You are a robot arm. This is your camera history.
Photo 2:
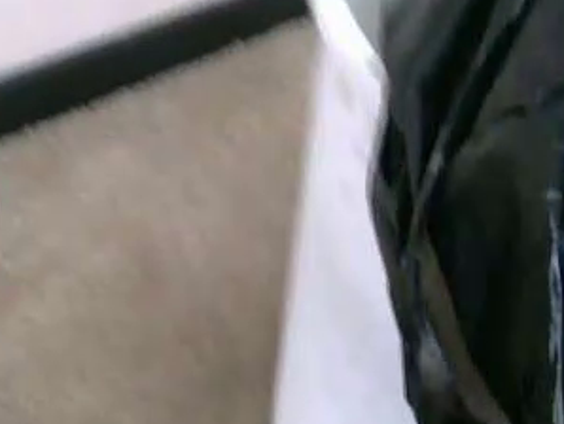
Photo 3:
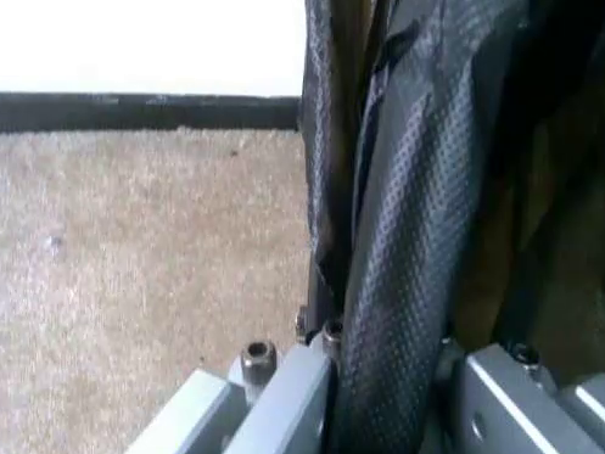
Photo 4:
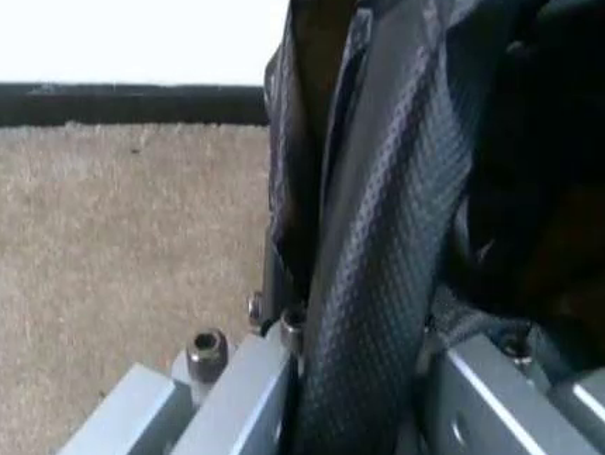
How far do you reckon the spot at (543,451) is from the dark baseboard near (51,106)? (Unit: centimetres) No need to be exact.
57 cm or so.
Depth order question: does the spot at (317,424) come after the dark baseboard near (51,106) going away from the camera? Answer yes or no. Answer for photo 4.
no
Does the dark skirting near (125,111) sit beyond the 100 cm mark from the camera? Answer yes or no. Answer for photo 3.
no
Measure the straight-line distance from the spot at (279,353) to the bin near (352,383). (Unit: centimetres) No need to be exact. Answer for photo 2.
About 19 cm apart.
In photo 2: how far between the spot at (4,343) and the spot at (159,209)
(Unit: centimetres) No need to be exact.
The distance is about 17 cm.
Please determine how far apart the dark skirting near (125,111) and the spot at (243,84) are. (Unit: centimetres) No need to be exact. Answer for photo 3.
Roughly 16 cm in a straight line.
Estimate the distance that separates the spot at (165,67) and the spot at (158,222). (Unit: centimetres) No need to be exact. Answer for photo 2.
It comes to 17 cm.
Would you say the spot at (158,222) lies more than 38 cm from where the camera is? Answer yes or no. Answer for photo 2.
yes
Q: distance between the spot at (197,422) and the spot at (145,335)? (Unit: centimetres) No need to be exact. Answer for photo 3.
~45 cm
